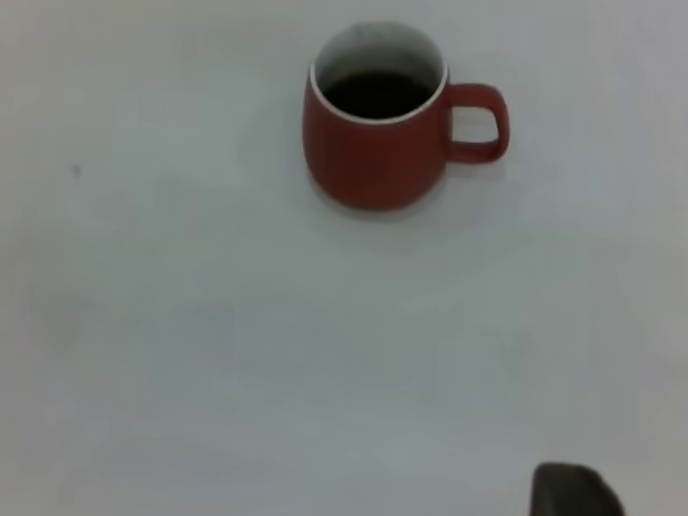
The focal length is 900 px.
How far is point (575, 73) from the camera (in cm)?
63.8
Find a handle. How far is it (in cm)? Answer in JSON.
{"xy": [462, 95], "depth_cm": 54.6}
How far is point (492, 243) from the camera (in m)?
0.571
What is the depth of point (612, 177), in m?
0.592
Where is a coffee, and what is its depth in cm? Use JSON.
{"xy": [370, 95], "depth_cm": 57.0}
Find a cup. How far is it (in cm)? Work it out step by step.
Pixel: (381, 144)
Opposite edges: (352, 26), (432, 185)
Size in the image = sqrt((432 - 352)^2 + (185 - 26)^2) = 178 px
Physical size ≈ 11.0 cm
Distance = focal length * physical size / size in the image = 900 * 11.0 / 178 = 55.6 cm
